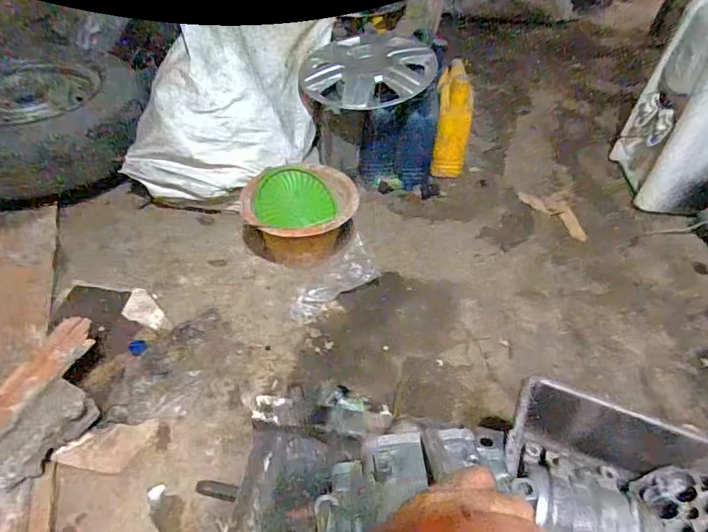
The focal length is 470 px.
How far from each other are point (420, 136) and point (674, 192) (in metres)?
0.676

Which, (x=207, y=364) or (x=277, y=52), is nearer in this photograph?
(x=207, y=364)

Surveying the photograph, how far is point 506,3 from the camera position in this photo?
1.920 m

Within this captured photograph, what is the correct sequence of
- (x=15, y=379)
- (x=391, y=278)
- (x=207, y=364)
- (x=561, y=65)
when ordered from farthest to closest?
(x=561, y=65) → (x=391, y=278) → (x=207, y=364) → (x=15, y=379)

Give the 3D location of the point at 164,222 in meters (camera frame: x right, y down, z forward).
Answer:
(-0.476, -0.108, 1.175)

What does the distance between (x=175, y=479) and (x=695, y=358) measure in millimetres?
1026

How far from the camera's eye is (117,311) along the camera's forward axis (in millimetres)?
985

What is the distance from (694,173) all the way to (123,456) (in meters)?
1.427

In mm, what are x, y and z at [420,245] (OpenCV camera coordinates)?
(167, -52, 1184)

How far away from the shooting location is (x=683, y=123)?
3.826ft

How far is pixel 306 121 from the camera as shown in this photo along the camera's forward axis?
1.228 m

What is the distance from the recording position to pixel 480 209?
1.289m

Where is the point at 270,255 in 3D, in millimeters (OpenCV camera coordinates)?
(-198, -24, 1111)

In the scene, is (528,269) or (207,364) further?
(528,269)

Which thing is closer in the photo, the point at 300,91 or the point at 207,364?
the point at 207,364

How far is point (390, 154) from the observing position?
1.295 m

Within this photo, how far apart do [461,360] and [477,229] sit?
41.2 cm

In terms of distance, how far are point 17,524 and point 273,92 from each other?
0.962m

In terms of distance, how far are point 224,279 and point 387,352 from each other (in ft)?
1.332

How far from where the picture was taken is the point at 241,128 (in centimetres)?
107.7

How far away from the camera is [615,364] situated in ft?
3.147

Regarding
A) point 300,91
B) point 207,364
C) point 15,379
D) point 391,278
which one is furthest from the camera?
point 300,91

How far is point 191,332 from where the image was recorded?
953mm
